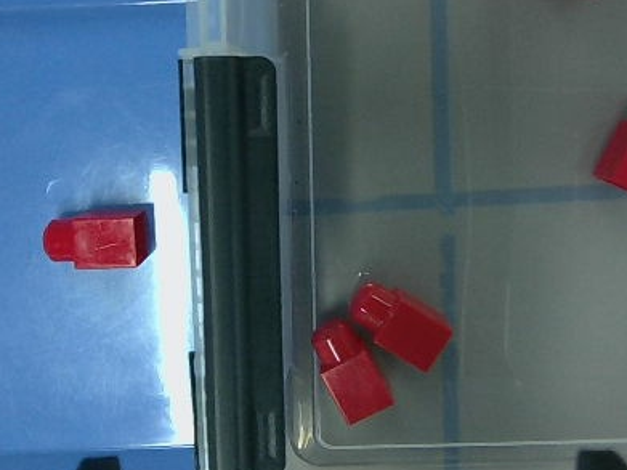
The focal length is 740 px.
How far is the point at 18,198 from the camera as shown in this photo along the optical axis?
45.6cm

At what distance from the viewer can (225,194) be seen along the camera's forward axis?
28.3cm

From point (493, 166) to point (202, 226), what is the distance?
23.1 cm

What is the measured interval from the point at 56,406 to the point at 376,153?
0.857ft

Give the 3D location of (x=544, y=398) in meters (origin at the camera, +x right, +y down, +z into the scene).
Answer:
(0.146, 0.103, 0.482)

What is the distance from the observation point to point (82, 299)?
1.537 ft

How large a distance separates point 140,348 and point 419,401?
0.181m

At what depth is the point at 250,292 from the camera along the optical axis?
0.981 feet

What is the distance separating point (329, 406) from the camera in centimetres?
48.1

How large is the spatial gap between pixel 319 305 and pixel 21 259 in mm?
190

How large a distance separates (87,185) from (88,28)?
0.095 metres

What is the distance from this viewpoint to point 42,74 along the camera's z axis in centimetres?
44.3

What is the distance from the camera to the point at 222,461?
301 millimetres

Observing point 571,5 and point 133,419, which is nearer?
point 571,5

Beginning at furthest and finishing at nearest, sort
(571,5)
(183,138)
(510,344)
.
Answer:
(510,344), (571,5), (183,138)

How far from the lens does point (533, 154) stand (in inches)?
17.91

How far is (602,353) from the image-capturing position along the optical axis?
1.566 feet

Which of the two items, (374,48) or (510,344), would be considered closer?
(374,48)

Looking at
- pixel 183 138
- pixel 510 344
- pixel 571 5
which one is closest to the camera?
pixel 183 138

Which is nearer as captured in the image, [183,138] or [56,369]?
[183,138]

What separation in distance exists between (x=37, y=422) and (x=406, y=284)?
0.254 meters

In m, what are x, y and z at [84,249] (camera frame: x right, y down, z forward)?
(-0.134, 0.008, 0.432)

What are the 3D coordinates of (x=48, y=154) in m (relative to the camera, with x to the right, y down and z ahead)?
(-0.163, -0.049, 0.452)
